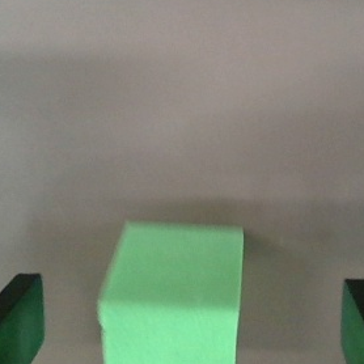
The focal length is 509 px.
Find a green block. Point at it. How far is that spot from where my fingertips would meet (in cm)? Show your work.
Where the fingertips would meet: at (193, 303), depth ≈ 16.4 cm
Green block: at (172, 313), depth ≈ 20.1 cm
Ahead = object depth - fingertip depth = 20.1 - 16.4 = 3.7 cm
Right of the fingertips ≈ -1.1 cm
Down from the fingertips ≈ 1.8 cm
Total distance = √(ahead² + right² + down²) = √(3.7² + (-1.1)² + 1.8²) = 4.3 cm
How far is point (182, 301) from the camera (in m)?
0.204
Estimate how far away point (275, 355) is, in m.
0.286
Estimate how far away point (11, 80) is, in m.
0.241
